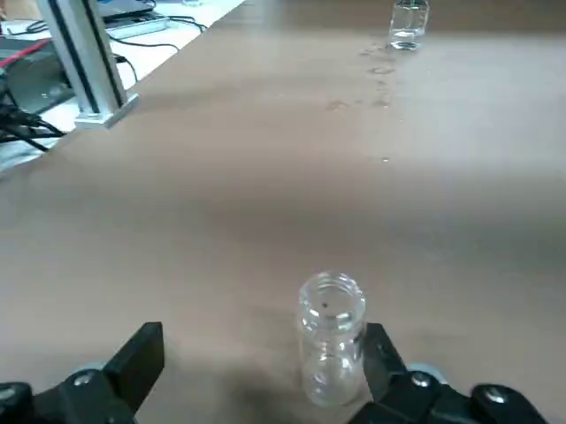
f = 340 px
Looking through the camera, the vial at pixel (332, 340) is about 0.148 m away.
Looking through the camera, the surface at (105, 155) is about 0.342 m away.
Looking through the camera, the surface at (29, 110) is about 0.410 m away.
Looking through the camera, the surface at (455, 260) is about 0.230 m away.
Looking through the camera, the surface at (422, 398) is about 0.088 m away.
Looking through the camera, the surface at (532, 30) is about 0.651 m away.
